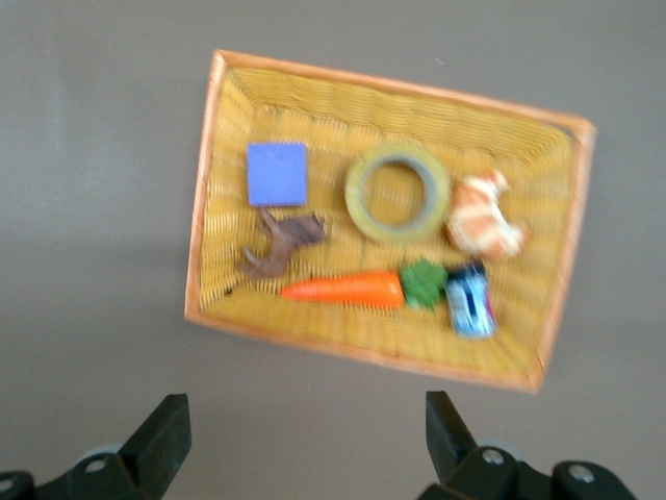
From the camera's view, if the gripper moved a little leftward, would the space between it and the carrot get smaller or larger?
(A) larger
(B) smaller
A
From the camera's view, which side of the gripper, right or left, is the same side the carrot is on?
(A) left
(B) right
B
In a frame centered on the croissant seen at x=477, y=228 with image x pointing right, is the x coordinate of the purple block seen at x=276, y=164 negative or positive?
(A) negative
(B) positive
A
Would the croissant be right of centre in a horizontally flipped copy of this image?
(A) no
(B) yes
A
